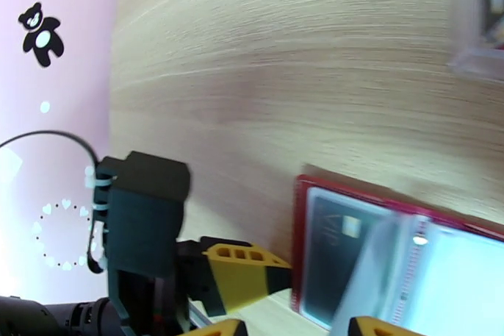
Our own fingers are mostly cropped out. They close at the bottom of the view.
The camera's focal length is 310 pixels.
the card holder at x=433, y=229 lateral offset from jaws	Right by 63 millimeters
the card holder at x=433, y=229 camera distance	131 millimeters
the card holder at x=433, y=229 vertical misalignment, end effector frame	Up by 3 millimeters
